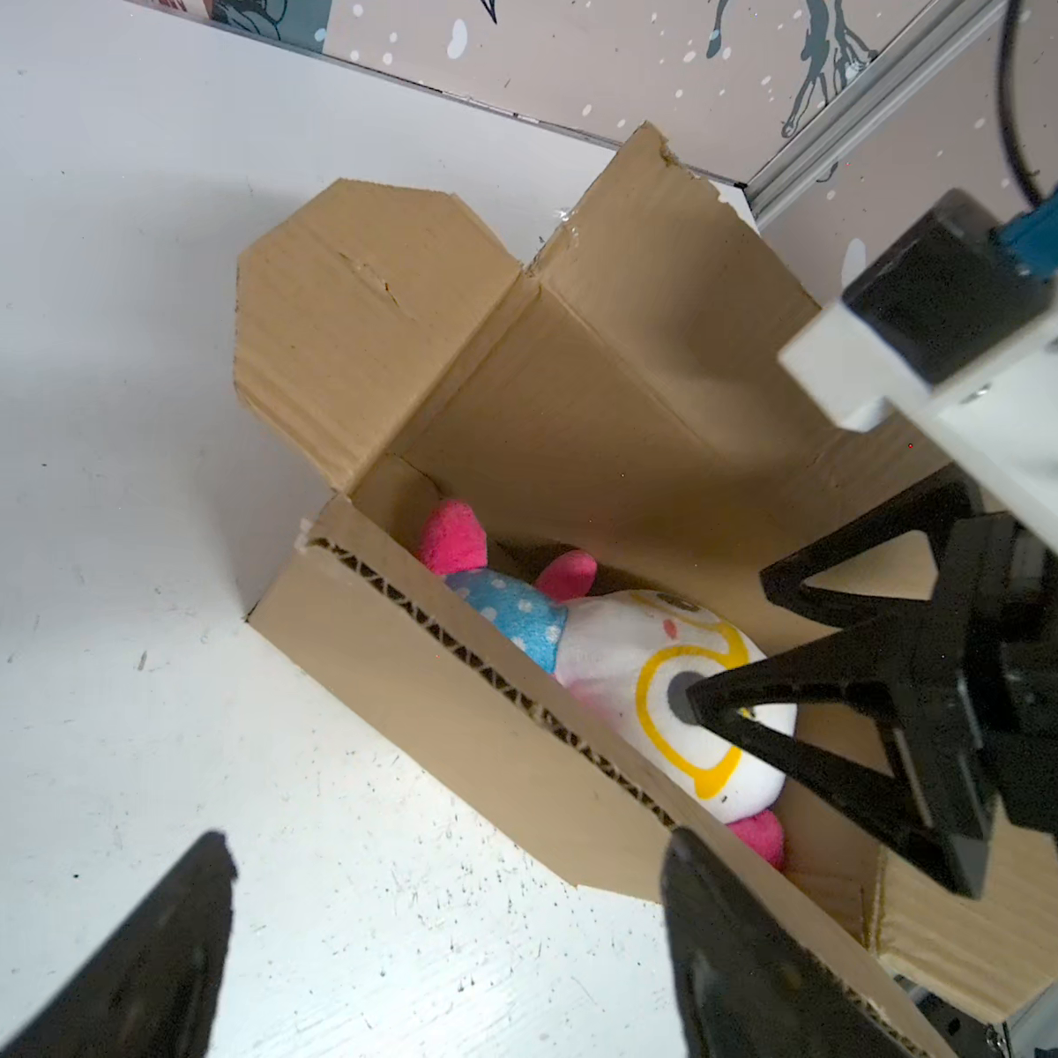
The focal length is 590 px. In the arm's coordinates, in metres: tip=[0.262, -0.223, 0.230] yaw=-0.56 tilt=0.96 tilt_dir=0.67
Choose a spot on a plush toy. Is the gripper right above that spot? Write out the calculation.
Plush toy: pixel (626, 648)
Going straight down, the gripper lands at: (230, 821)
Error right in the image ≈ 0.142 m
Error up in the image ≈ 0.065 m
Image right, in the arm's axes = (cos(yaw), sin(yaw)) = (cos(-0.56), sin(-0.56)) = (0.847, -0.531)
Image up, in the arm's axes = (-sin(yaw), cos(yaw)) = (0.531, 0.847)
Move = error right * image right + error up * image up = 0.142 * (0.847, -0.531) + 0.065 * (0.531, 0.847) = (0.155, -0.020) m
Target = tip + move = (0.262, -0.223) + (0.155, -0.020) = (0.417, -0.243) m
Distance to move = sqrt(0.155^2 + (-0.020)^2) = 0.156 m
Lined up (within 0.02 m)? 0.156 >= 0.02, so no
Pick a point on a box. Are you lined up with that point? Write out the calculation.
Box: pixel (573, 391)
Going straight down, the gripper lands at: (230, 821)
Error right in the image ≈ 0.103 m
Error up in the image ≈ 0.161 m
Image right, in the arm's axes = (cos(yaw), sin(yaw)) = (cos(-0.56), sin(-0.56)) = (0.847, -0.531)
Image up, in the arm's axes = (-sin(yaw), cos(yaw)) = (0.531, 0.847)
Move = error right * image right + error up * image up = 0.103 * (0.847, -0.531) + 0.161 * (0.531, 0.847) = (0.173, 0.082) m
Target = tip + move = (0.262, -0.223) + (0.173, 0.082) = (0.435, -0.141) m
Distance to move = sqrt(0.173^2 + 0.082^2) = 0.191 m
Lined up (within 0.02 m)? 0.191 >= 0.02, so no
